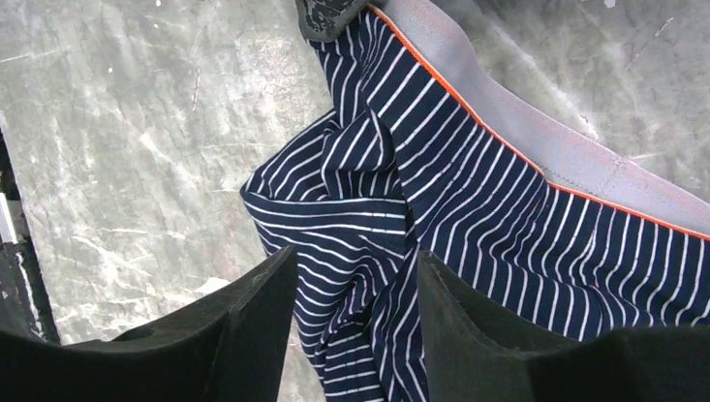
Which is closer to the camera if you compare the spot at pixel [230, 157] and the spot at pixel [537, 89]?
Pretty sure it's the spot at pixel [537, 89].
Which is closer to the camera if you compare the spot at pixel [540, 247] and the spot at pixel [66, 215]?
Pretty sure it's the spot at pixel [540, 247].
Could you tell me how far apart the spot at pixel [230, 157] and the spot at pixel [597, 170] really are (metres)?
About 0.174 m.
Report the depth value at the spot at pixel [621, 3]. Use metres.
Roughly 0.168 m.
